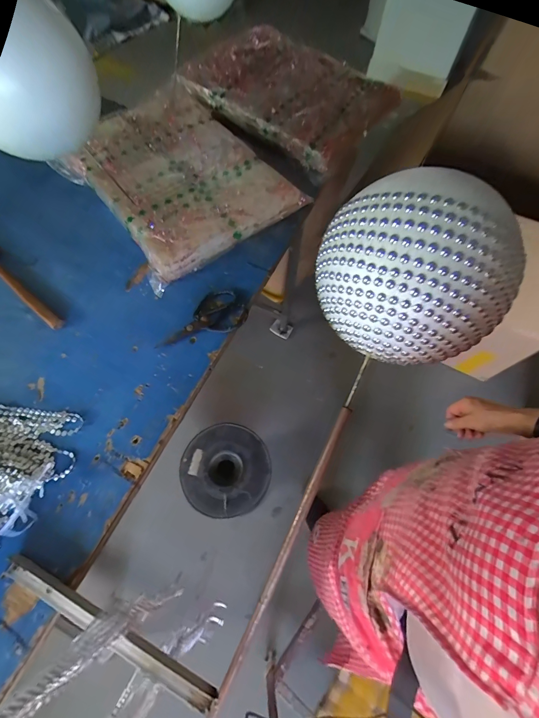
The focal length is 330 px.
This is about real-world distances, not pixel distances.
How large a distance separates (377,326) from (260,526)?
1.052 metres

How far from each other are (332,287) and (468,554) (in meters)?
0.237

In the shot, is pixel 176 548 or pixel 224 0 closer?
pixel 224 0

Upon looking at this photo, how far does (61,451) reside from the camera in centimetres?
54.5

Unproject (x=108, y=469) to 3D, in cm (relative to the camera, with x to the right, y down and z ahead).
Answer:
(-25.9, 17.8, 53.1)

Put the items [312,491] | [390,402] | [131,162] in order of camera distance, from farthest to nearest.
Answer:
[390,402]
[131,162]
[312,491]

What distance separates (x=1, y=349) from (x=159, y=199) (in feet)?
1.454

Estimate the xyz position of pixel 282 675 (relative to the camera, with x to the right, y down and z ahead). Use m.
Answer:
(0.035, 0.837, 0.873)

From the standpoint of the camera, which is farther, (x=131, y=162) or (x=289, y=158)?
(x=289, y=158)

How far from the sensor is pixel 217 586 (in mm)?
1064

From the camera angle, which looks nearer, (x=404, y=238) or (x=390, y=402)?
(x=404, y=238)

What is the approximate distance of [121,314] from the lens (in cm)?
66.0

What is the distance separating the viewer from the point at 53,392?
593mm

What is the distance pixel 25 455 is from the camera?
536 millimetres

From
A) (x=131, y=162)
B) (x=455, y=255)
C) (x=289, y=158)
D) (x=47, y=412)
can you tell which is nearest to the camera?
(x=455, y=255)

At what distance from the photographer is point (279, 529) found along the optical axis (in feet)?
3.782

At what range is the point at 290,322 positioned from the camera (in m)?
1.448

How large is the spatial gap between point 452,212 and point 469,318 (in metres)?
0.090

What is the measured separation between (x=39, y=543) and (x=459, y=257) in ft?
2.123

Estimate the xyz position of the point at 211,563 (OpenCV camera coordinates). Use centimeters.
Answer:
(-19.2, 67.6, 109.0)

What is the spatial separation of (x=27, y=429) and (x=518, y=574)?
26.26 inches

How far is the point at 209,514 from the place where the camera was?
102.3 cm

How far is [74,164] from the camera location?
0.839 meters
